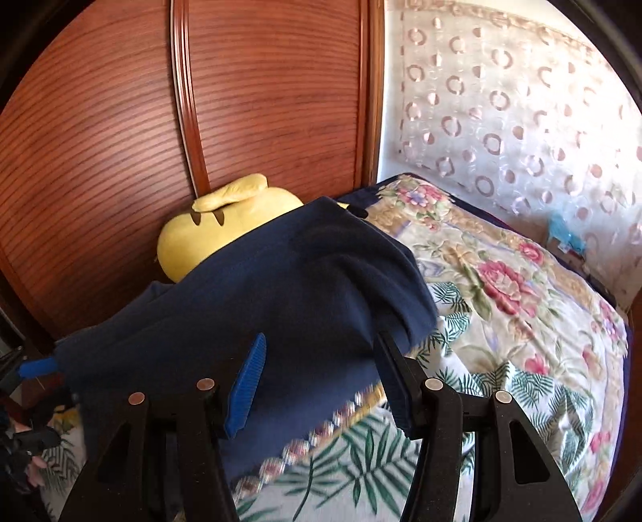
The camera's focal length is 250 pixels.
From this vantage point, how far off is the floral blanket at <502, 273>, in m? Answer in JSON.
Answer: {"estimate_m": 0.624}
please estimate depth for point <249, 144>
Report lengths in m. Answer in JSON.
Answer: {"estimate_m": 0.648}
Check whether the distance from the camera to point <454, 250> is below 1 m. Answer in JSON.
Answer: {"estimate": true}
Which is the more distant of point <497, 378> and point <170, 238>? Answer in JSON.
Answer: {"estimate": "point <170, 238>"}
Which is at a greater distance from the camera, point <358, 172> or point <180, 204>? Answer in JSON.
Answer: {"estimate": "point <358, 172>"}
